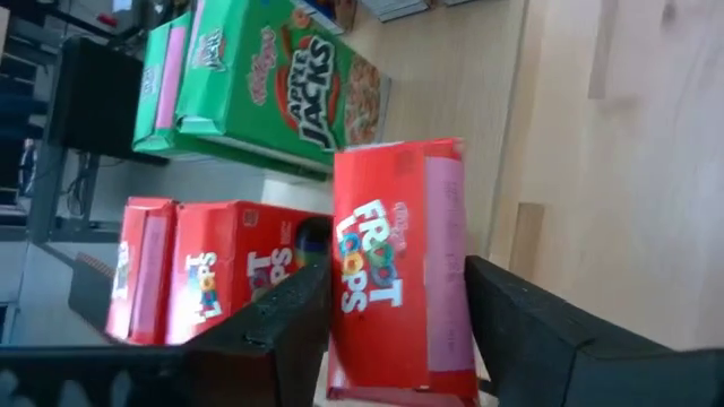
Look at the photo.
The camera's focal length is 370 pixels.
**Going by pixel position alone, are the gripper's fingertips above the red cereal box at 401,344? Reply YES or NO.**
YES

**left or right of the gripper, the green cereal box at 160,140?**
left

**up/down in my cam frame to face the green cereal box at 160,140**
up

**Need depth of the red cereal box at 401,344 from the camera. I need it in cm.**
~9.2 cm

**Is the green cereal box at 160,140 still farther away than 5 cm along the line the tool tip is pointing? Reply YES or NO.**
YES

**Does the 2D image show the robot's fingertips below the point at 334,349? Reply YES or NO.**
NO

